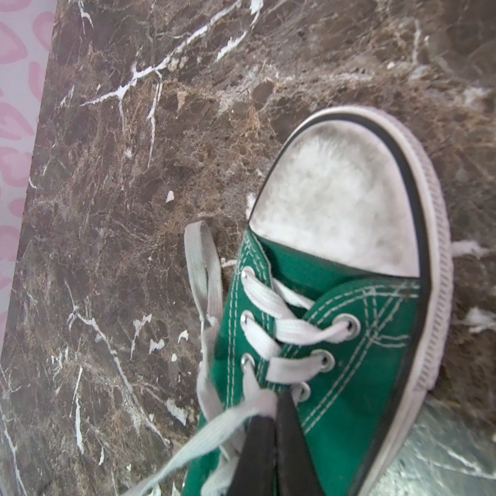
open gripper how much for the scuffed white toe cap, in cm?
5.6 centimeters

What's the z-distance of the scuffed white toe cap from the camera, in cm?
10.0 centimeters

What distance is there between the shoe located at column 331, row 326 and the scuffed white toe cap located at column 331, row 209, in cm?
3.9 centimeters

